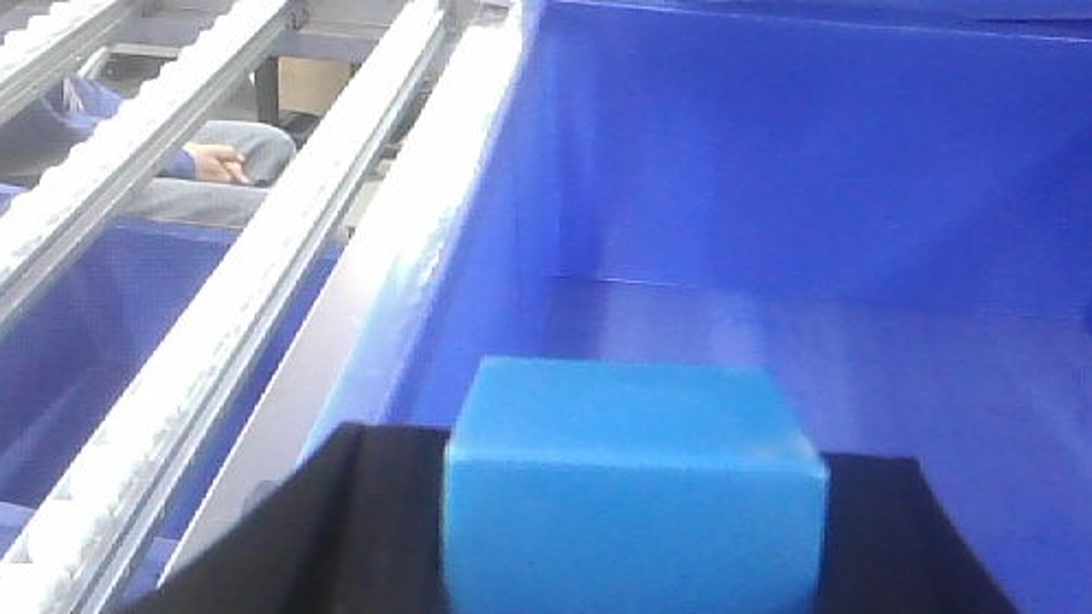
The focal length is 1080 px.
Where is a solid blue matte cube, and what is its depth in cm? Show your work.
Location: (637, 507)
Endpoints: (448, 577), (814, 585)
Span in pixels = sqrt((814 - 448)^2 + (585 - 577)^2) = 366 px
True span: about 3.2 cm
Depth = focal length * true span / span in pixels = 1080 * 3.2 / 366 = 9.4 cm
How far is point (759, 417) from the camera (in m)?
0.106
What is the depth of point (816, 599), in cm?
9.2
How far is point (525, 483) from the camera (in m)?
0.093
